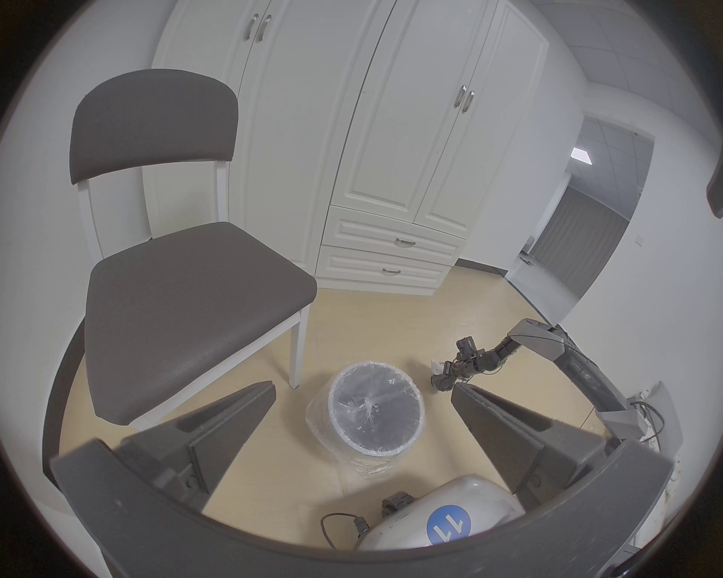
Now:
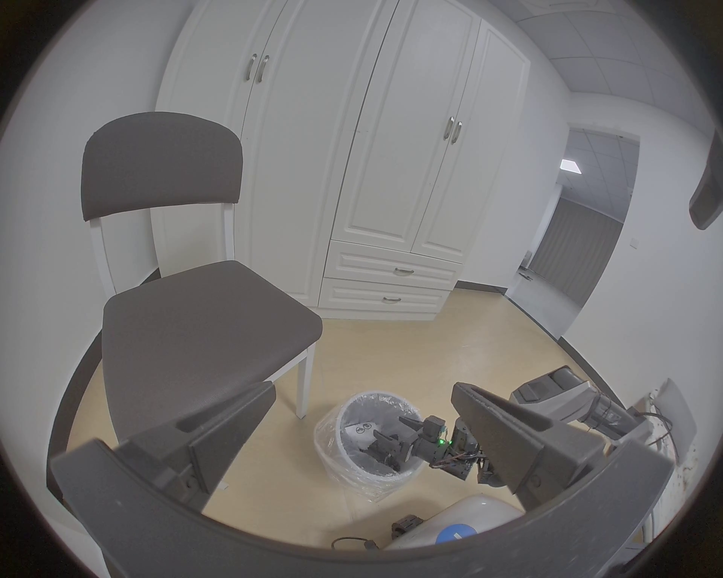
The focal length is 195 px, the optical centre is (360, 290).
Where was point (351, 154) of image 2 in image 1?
[356, 115]
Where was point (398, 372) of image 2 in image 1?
[394, 345]
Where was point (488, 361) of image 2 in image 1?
[484, 340]
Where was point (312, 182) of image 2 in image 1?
[312, 143]
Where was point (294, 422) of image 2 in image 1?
[287, 392]
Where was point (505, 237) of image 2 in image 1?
[509, 218]
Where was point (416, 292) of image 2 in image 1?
[416, 266]
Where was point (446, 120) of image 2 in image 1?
[457, 87]
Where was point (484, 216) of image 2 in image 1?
[491, 192]
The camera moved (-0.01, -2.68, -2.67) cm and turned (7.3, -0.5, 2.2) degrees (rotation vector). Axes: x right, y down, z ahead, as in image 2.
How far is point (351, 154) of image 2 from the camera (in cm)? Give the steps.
In image 1: (356, 115)
Lens distortion: too large to triangulate
Depth by eye: about 64.0 cm
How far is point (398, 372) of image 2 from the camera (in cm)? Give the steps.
In image 1: (394, 345)
Lens distortion: small
Without the rotation = (394, 345) rotated by (-7.3, 0.5, -2.2) degrees = (400, 372)
Disparity in x = 400 - 398 = 2 px, too small to triangulate
Depth by eye: about 85.3 cm
